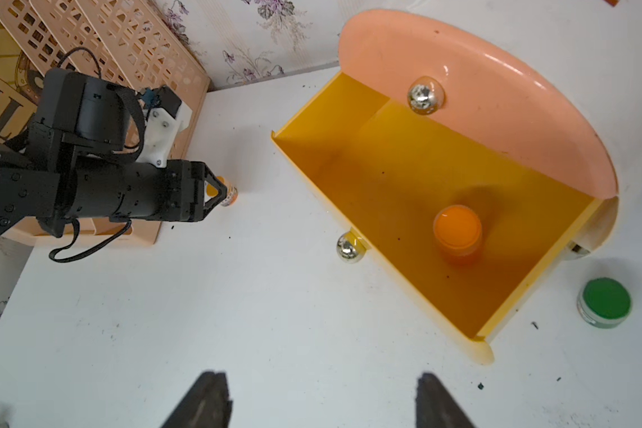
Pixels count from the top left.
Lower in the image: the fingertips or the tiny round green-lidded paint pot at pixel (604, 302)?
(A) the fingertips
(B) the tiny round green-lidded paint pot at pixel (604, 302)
A
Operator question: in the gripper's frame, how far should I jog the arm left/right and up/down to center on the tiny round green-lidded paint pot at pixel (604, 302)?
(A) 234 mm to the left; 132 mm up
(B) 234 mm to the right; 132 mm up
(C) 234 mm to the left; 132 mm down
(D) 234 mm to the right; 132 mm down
D
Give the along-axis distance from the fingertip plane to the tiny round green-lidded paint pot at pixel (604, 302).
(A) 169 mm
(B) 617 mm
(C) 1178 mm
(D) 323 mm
A
